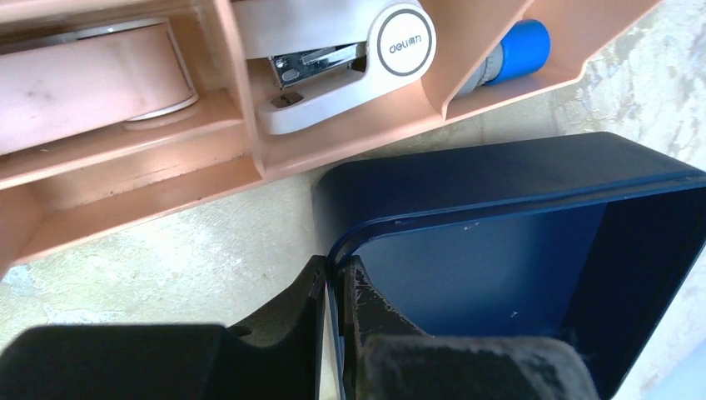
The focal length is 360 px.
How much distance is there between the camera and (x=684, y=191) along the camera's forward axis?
175mm

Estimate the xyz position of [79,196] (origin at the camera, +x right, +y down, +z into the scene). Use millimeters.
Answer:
(-106, -3, 135)

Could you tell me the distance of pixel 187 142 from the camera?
0.465 ft

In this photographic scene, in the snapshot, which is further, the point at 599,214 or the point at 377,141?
the point at 599,214

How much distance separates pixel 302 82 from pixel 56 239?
0.10 m

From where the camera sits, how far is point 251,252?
0.19 m

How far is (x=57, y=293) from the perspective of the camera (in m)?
0.16

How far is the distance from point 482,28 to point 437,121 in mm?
44

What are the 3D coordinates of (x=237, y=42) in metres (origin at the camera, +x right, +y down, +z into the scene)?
(-0.024, -0.032, 0.070)

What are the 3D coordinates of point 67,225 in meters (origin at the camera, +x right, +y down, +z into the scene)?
(-0.101, 0.008, 0.123)

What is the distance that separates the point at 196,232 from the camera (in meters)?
0.17

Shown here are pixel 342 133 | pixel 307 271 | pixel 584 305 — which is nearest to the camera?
pixel 307 271

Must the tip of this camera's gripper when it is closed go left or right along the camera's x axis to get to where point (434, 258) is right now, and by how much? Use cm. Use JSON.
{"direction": "right", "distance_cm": 5.4}

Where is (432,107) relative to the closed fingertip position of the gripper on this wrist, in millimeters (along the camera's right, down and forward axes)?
(40, -66, 6)

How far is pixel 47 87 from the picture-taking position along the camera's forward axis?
89mm

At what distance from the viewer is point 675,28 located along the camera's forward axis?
0.25 m

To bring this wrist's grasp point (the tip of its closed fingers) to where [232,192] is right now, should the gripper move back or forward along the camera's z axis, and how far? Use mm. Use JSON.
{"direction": "back", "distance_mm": 19}

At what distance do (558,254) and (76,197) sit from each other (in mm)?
267

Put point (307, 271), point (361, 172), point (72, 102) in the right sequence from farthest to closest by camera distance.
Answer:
point (361, 172), point (307, 271), point (72, 102)

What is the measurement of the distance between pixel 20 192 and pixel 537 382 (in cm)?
15.9

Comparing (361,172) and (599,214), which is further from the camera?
(599,214)

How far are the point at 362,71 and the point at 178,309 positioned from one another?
154mm

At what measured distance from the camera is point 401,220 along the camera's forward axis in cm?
13.2

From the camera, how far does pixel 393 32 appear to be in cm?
11.6

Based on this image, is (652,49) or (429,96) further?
(652,49)

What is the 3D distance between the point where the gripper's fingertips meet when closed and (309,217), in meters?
0.05

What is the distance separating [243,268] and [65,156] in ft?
0.37
